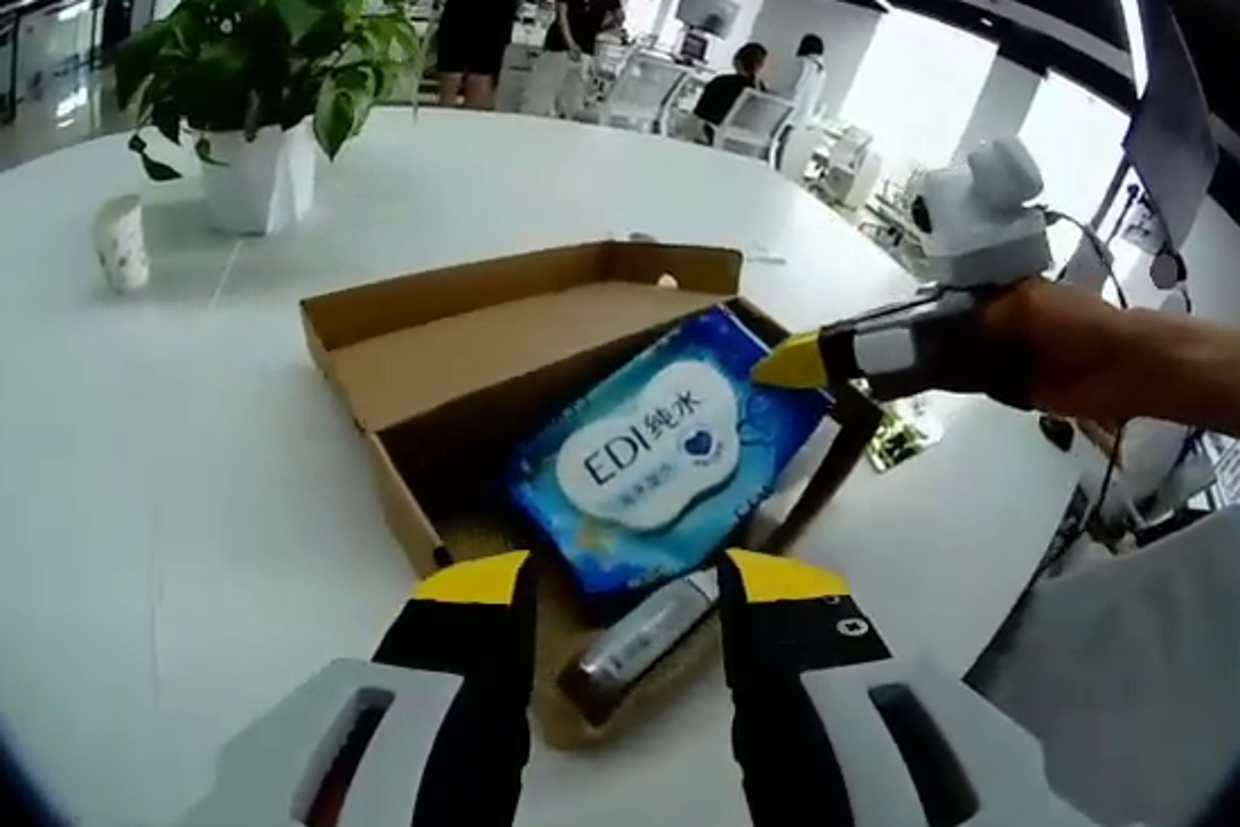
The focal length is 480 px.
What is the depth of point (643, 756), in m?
0.176
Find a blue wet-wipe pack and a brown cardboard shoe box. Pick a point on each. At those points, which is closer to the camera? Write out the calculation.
Blue wet-wipe pack: pixel (657, 463), depth ≈ 23.4 cm
Brown cardboard shoe box: pixel (458, 361), depth ≈ 26.2 cm
Comparison: 23.4 < 26.2
Closer to the camera: blue wet-wipe pack
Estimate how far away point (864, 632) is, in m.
0.066
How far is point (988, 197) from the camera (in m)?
0.165
